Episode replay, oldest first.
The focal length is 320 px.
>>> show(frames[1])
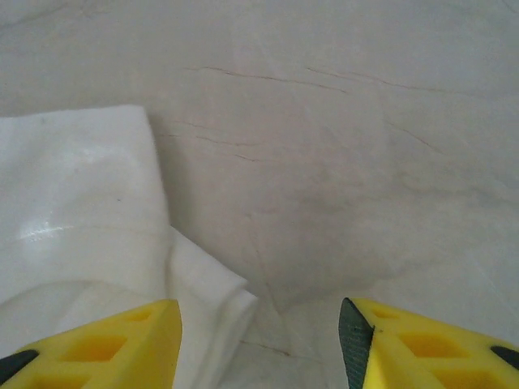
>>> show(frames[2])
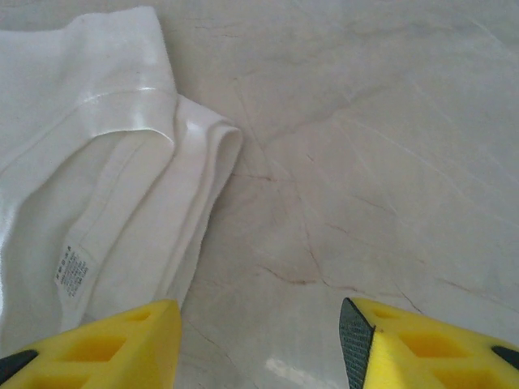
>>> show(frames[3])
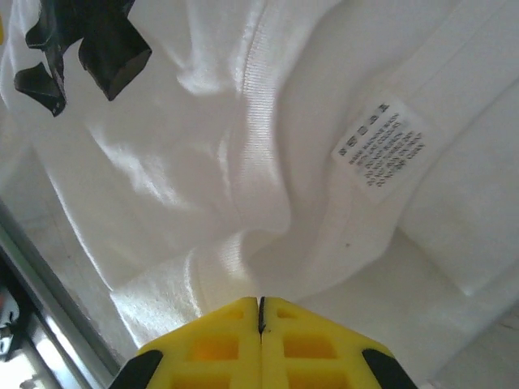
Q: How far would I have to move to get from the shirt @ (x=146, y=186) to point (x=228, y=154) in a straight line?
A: It comes to 46 mm.
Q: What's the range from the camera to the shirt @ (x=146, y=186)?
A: The shirt @ (x=146, y=186) sits about 150 mm away.
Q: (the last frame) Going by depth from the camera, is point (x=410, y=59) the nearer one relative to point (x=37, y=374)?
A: Yep
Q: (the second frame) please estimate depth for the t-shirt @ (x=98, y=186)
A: It's roughly 182 mm from the lens.
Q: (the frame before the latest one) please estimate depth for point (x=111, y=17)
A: Estimated at 176 mm.
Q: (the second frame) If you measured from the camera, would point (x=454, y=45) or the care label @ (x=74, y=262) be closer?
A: Point (x=454, y=45) is closer.
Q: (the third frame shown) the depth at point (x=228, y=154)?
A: Close to 131 mm.
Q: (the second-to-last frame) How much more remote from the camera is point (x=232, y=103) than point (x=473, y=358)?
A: Close to 110 mm.
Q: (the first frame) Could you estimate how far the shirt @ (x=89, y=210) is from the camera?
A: The camera is 129 mm from the shirt @ (x=89, y=210).
